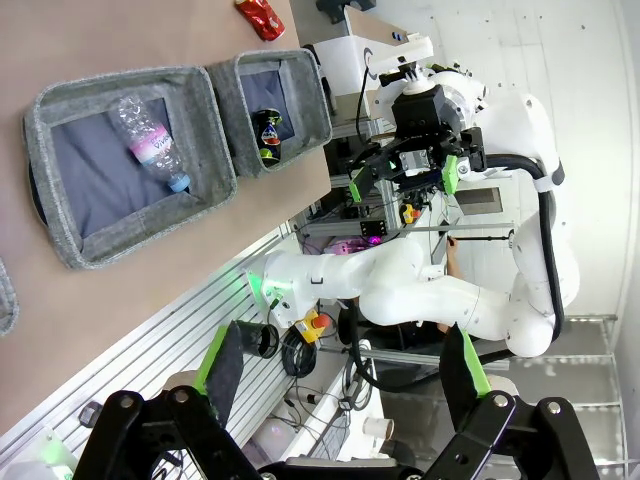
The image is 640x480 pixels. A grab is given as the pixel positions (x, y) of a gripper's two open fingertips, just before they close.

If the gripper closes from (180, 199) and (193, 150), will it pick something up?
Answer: No

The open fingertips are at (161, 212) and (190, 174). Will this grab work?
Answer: No

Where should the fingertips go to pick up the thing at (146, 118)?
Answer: [[161, 190], [174, 138]]

